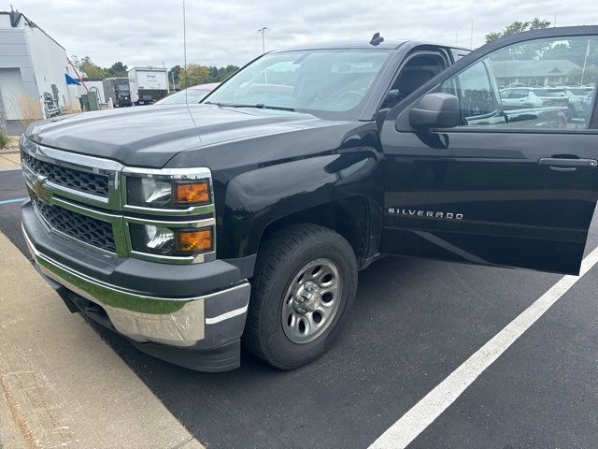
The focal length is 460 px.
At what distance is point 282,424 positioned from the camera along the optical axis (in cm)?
234

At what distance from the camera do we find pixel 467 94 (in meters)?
3.02

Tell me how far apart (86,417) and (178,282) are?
962mm

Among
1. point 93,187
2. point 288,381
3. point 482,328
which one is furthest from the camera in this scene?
point 482,328

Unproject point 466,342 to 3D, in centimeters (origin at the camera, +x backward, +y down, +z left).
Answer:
(-311, 80, -113)

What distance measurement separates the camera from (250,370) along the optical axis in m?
2.76

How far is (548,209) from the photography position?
2660 mm

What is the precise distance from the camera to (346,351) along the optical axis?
2.99 m

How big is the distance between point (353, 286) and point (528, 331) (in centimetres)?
136

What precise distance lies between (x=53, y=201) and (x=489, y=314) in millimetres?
3057

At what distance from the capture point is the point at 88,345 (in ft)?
9.62

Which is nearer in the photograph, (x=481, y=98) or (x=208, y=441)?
(x=208, y=441)

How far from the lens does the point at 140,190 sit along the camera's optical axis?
6.62 feet

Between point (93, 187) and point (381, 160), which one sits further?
point (381, 160)

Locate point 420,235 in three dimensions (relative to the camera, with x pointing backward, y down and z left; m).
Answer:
(-2.95, 0.07, -0.78)

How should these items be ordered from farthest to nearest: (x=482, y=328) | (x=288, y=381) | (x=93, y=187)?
(x=482, y=328), (x=288, y=381), (x=93, y=187)

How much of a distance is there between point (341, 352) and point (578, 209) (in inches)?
64.6

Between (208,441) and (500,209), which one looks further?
(500,209)

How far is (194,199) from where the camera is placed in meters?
2.01

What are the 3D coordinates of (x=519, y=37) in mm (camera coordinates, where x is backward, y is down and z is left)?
(-2775, -1127, -1336)

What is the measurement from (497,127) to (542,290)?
5.93 ft

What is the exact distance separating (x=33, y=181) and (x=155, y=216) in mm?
1193

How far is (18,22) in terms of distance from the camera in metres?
24.7
